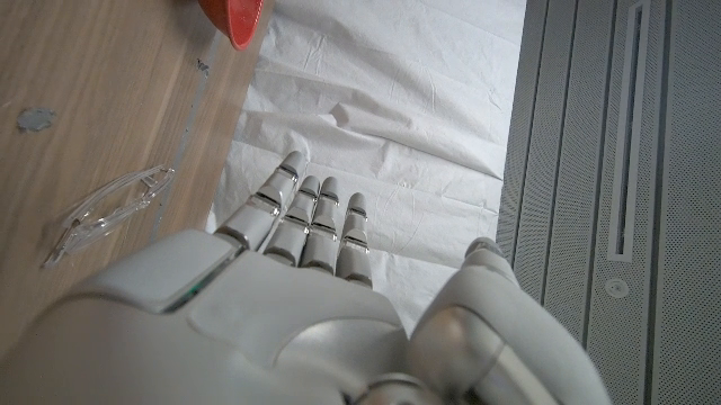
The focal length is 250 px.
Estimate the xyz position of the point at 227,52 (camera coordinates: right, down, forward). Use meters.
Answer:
(-0.226, -0.254, 0.439)

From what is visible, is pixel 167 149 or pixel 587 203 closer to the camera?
pixel 167 149

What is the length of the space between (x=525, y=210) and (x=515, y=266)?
0.317 m

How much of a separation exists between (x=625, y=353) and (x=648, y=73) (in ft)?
3.662

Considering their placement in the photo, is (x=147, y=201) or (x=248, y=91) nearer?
(x=147, y=201)

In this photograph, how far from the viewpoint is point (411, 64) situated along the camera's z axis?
2.590 ft

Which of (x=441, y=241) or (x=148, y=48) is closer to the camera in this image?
(x=148, y=48)

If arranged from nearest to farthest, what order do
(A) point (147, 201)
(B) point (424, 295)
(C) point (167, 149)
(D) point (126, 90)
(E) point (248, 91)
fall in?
(D) point (126, 90), (A) point (147, 201), (C) point (167, 149), (E) point (248, 91), (B) point (424, 295)

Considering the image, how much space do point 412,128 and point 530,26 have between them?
5.869ft

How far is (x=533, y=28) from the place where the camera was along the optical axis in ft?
5.775

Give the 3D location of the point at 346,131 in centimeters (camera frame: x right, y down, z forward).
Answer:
(-2.7, -20.5, 71.5)

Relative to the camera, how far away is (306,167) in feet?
2.296

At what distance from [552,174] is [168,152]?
5.752ft

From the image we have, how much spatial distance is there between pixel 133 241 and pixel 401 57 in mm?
788

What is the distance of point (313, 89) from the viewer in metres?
0.691

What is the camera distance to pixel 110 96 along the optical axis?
21.1cm

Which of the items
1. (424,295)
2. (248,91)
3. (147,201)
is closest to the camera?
(147,201)

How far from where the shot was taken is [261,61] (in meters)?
0.673

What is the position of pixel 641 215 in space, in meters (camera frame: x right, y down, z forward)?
(1.181, 0.027, 1.031)

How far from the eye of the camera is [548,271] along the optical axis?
131.5 cm

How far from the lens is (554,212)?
1.359 metres

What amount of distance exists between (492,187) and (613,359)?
856 millimetres

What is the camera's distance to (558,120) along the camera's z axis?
146.6cm
